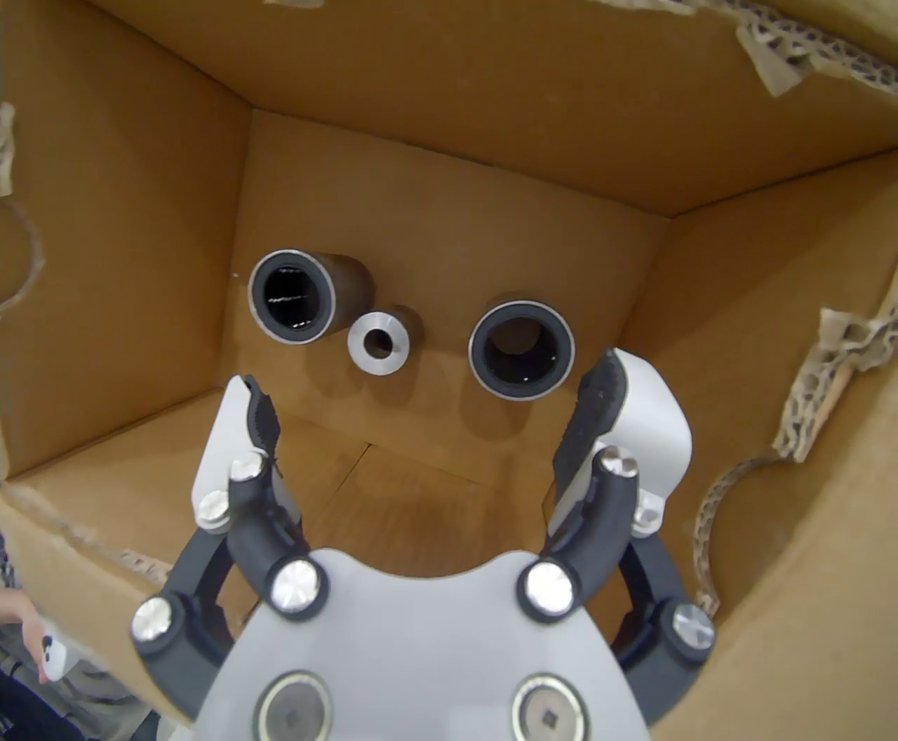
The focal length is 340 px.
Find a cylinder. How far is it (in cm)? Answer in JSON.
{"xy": [304, 297], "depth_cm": 20.6}
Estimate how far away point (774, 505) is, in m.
0.09
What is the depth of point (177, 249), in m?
0.20
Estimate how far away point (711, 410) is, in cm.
11.8
